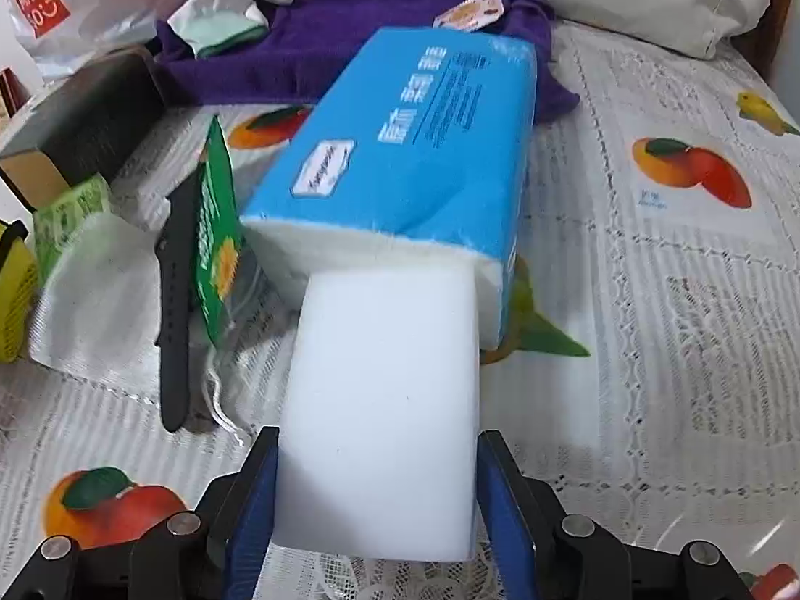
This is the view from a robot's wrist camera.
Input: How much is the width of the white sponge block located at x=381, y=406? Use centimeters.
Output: approx. 5 cm
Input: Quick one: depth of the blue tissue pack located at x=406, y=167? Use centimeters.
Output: approx. 14 cm
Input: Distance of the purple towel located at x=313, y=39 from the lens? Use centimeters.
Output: approx. 32 cm
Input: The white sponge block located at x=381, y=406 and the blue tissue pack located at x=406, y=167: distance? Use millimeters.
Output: approx. 77 mm
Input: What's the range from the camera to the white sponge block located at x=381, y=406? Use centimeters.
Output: approx. 11 cm
